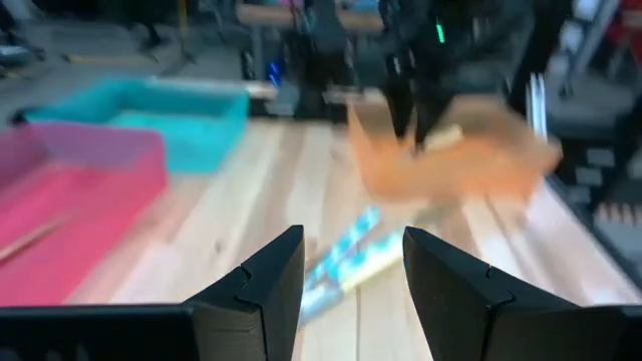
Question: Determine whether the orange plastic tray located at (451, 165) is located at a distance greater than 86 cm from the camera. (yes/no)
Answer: no

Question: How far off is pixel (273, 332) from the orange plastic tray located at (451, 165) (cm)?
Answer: 38.3 cm

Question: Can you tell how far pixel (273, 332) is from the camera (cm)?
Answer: 6.5 cm

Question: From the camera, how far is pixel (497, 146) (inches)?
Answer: 20.5 in

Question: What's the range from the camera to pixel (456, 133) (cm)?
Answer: 54.8 cm

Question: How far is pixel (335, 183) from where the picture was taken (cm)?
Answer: 44.0 cm

